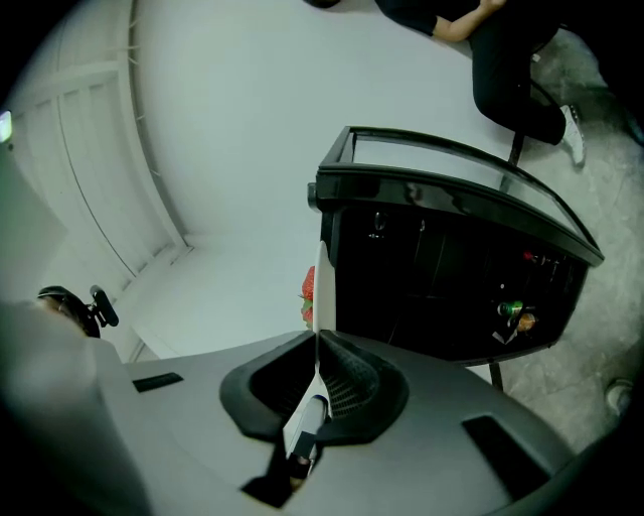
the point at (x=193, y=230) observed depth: 127.1 cm
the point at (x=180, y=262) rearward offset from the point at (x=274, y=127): 58.9 cm
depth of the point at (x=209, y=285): 101.7 cm
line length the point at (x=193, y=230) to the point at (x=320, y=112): 151.2 cm
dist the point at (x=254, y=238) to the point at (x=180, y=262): 93.5 cm
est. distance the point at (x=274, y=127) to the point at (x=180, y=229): 147.7 cm
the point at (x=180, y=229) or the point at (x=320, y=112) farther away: the point at (x=180, y=229)
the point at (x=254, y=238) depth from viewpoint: 115.0 cm
